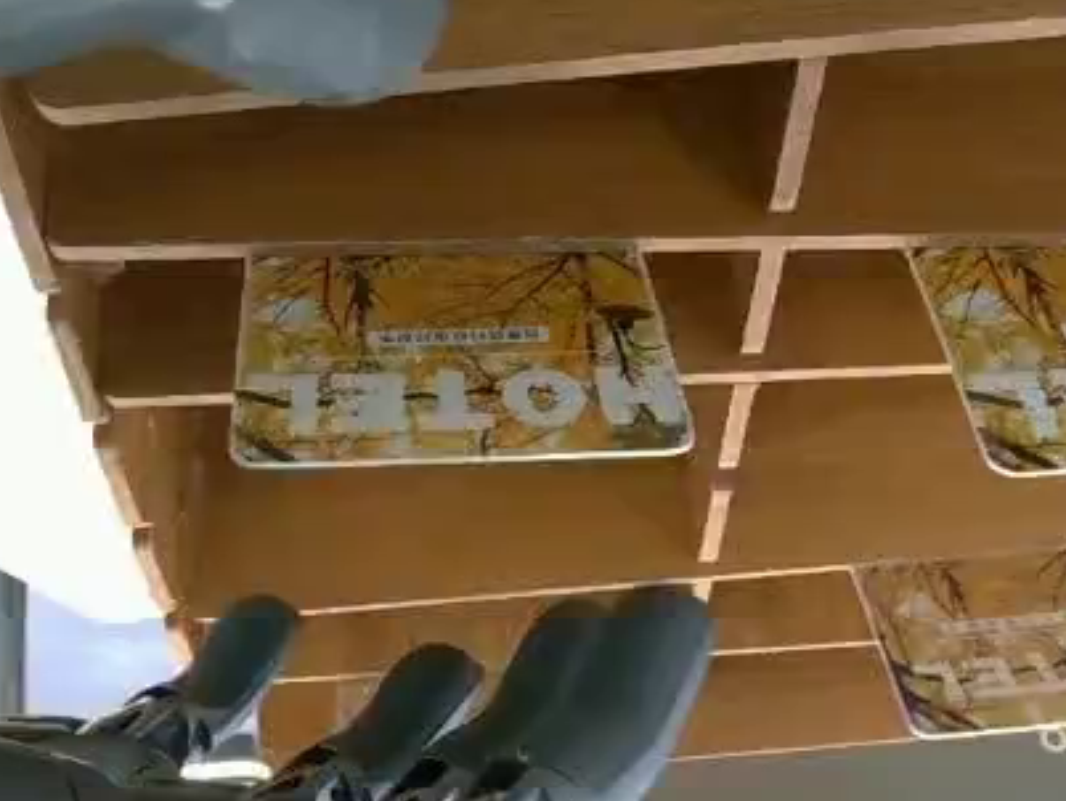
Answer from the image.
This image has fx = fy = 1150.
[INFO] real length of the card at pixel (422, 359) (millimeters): 52
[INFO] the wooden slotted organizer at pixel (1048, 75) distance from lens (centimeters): 16.4
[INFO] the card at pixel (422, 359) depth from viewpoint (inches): 5.5
